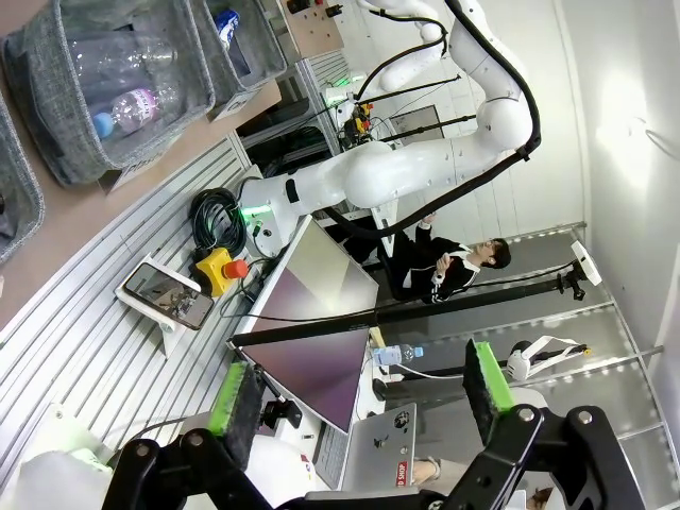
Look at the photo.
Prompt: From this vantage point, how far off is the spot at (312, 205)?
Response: 93.5 cm

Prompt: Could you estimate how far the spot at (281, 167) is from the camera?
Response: 267.8 cm

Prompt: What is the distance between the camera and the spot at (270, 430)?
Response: 80.8 cm

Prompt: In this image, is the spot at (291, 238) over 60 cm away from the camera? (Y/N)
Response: Y

